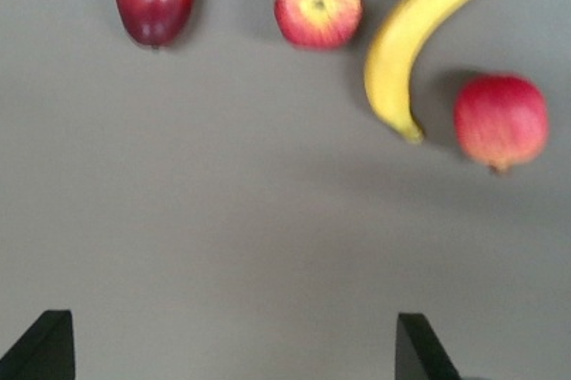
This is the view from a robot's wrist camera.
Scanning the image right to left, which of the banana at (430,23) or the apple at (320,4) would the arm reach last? the apple
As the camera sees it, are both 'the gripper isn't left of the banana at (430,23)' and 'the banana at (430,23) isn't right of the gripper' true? no
